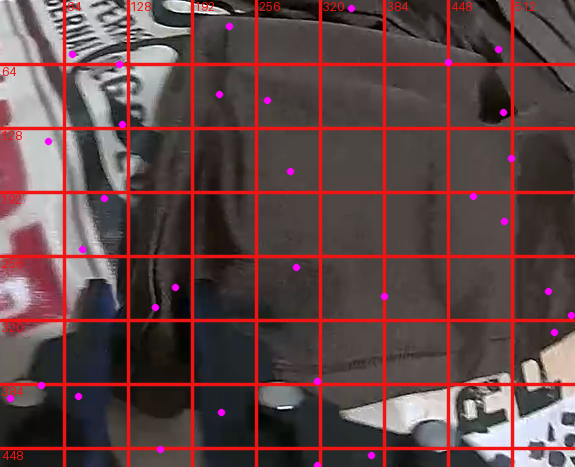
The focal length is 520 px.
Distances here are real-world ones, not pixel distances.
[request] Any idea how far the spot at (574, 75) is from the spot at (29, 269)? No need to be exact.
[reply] 27 cm
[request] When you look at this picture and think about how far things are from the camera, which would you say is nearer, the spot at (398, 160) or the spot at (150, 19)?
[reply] the spot at (398, 160)
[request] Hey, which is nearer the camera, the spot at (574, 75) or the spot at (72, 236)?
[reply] the spot at (72, 236)
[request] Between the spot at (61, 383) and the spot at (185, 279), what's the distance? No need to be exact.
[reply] 5 cm
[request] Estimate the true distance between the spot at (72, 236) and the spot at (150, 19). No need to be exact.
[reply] 11 cm
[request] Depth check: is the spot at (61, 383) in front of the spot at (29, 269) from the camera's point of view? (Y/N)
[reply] Y
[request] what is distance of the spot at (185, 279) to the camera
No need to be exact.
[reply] 12 cm
